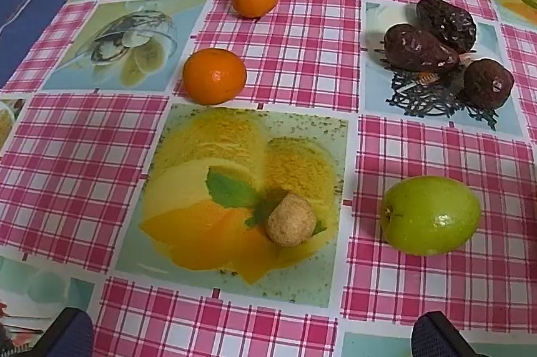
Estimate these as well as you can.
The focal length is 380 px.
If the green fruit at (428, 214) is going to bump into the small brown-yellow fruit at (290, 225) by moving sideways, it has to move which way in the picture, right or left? left
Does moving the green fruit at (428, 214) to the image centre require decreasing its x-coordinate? yes
